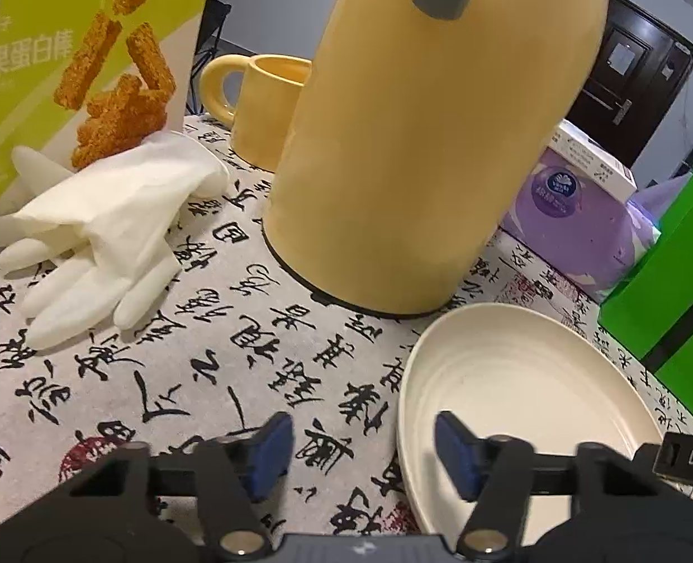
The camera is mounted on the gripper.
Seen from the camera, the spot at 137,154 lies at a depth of 0.226 metres.
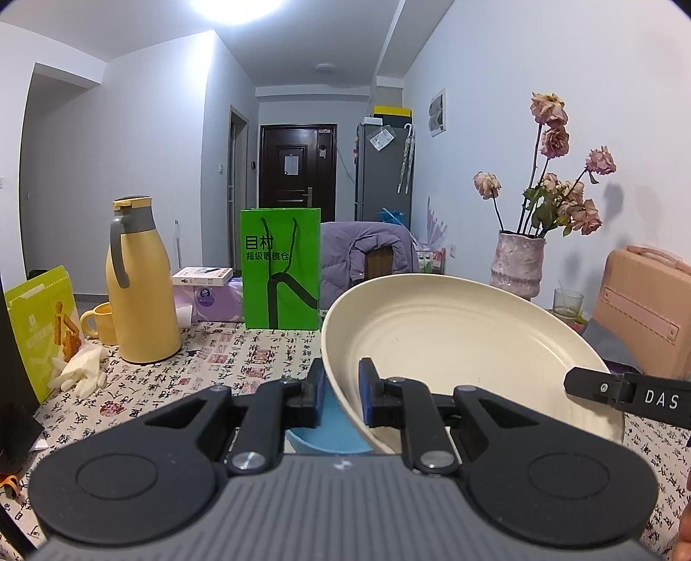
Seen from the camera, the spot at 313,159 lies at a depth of 4.834 metres.
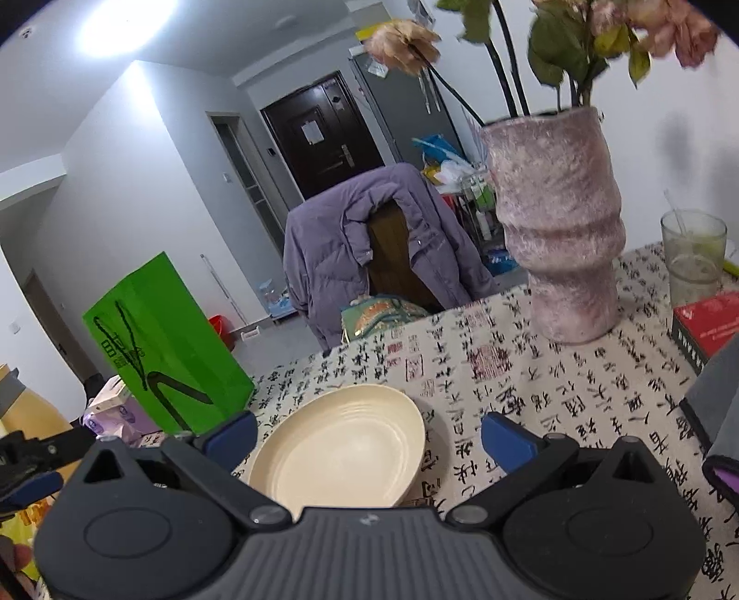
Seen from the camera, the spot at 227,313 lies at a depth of 2.929 metres.
